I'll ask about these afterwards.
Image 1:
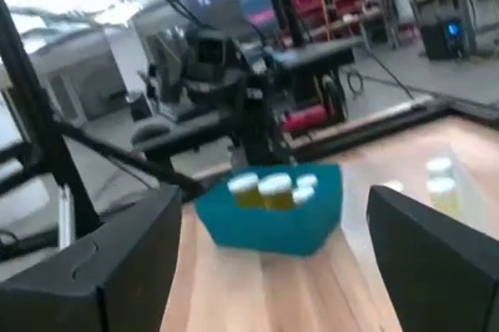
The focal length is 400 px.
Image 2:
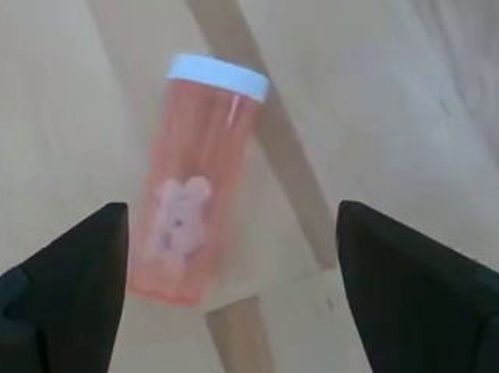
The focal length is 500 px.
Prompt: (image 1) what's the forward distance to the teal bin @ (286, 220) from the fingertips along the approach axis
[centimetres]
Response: Roughly 30.6 cm.

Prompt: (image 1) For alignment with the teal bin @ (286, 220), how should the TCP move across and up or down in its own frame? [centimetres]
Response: Right: 4.6 cm and down: 20.7 cm.

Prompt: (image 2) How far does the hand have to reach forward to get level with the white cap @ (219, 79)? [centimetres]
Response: Roughly 4.2 cm.

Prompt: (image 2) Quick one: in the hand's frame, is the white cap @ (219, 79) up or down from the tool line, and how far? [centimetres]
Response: Up: 2.0 cm.

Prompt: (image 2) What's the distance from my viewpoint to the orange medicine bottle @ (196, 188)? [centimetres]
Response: Roughly 14.6 cm.

